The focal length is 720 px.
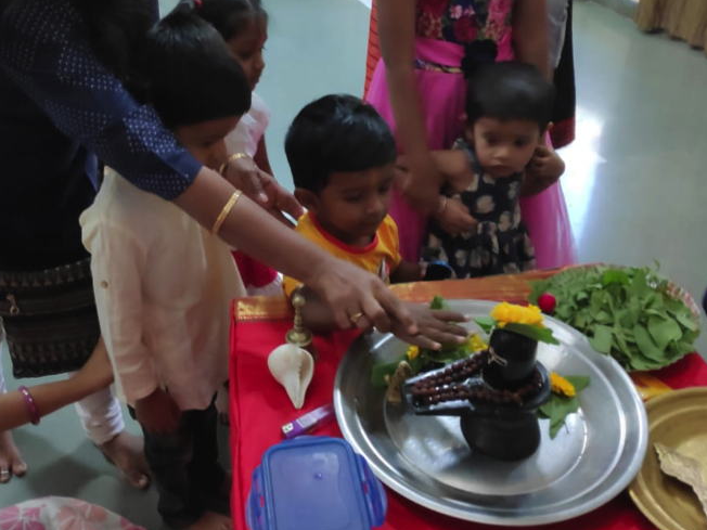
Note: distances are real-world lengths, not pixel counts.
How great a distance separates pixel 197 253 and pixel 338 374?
31cm

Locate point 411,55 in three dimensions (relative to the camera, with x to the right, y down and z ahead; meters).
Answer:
(0.10, -0.36, 1.23)

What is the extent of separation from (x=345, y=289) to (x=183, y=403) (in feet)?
1.44

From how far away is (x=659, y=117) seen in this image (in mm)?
2934

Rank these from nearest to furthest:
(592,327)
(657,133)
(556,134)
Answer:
1. (592,327)
2. (556,134)
3. (657,133)

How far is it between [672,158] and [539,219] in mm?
1465

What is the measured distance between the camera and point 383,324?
0.82m

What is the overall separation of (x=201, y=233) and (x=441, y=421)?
44 centimetres

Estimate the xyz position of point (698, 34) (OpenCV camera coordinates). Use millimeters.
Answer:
(1609, -1082, 3455)

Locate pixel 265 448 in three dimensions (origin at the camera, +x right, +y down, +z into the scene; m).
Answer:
(-0.09, 0.19, 0.76)

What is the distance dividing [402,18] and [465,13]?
11 cm

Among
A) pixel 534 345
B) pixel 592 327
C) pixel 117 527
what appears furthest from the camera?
pixel 117 527

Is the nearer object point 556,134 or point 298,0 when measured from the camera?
point 556,134

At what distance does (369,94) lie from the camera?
149cm

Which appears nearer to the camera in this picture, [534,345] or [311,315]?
[534,345]

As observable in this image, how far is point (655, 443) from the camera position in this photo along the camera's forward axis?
0.76 m

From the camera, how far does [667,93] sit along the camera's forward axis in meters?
3.13

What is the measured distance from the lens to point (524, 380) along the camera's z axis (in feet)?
2.40

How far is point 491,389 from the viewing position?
0.72 m

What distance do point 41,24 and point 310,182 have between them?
44 centimetres

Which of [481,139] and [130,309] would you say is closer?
[130,309]

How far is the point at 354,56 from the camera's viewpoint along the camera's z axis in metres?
3.41

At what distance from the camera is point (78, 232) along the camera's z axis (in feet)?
3.90
